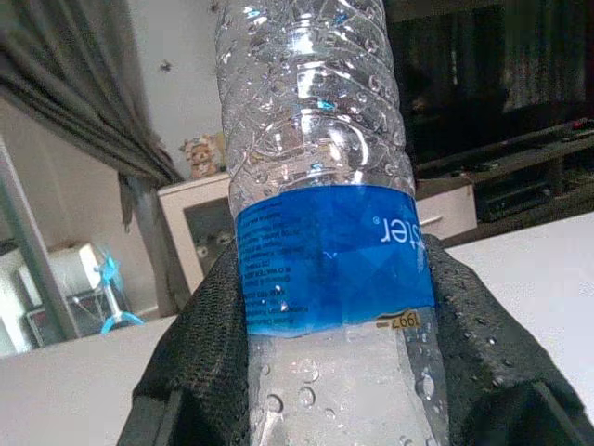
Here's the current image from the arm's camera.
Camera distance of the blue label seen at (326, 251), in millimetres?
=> 68 mm
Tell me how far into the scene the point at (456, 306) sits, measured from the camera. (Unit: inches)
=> 2.7 in
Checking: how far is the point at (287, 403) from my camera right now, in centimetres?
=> 6.8 cm
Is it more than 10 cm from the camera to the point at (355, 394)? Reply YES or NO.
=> NO
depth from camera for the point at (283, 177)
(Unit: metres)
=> 0.076 m
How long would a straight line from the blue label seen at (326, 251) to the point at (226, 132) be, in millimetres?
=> 47 mm
